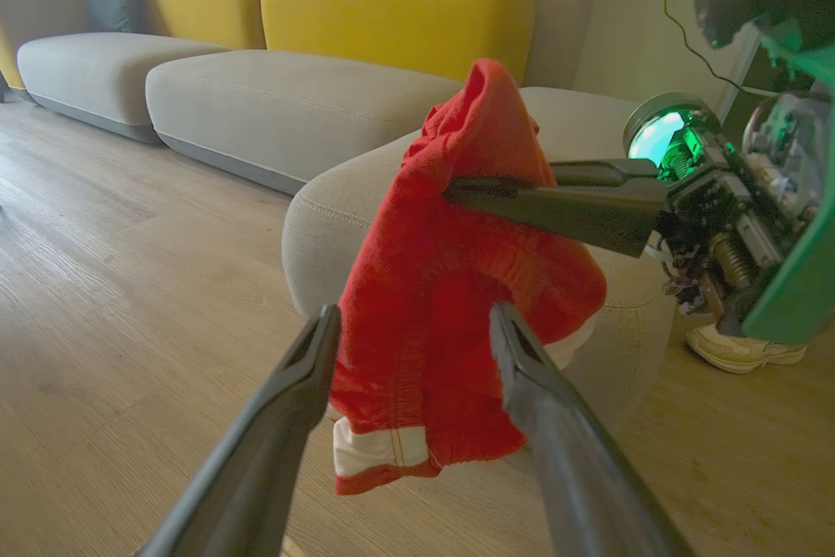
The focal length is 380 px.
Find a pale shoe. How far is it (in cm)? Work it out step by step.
Location: (740, 352)
Endpoints: (685, 340), (792, 364)
Apparent size = √((792 - 685)² + (364 - 340)²) = 110 px
Actual size ≈ 23.6 cm
Distance from the camera = focal length · actual size / apparent size = 380 · 23.6 / 110 = 81.5 cm
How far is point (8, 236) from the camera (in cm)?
99.9
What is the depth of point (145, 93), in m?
1.335
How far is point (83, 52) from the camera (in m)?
1.465
